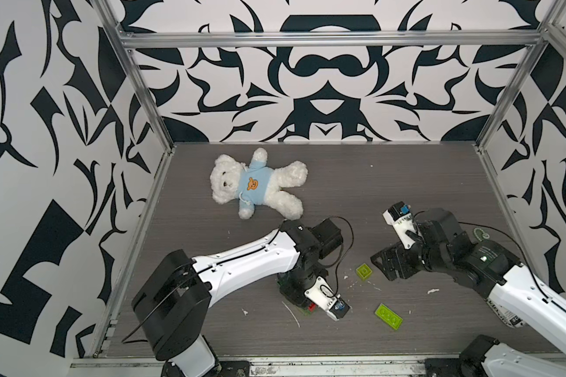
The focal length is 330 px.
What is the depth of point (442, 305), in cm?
86.4
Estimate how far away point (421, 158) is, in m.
1.245
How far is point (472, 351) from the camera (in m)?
0.699
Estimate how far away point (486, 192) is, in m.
1.131
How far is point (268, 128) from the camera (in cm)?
122.1
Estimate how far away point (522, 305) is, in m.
0.484
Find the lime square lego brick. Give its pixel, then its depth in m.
(364, 271), 0.902 m
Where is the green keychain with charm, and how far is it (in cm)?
(480, 235), 99.8 cm
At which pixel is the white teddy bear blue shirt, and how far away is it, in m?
(251, 184), 1.009 m
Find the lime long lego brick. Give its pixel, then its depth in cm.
(386, 315), 84.2 cm
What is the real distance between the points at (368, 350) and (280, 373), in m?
0.217
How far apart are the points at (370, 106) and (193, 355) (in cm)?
90.7
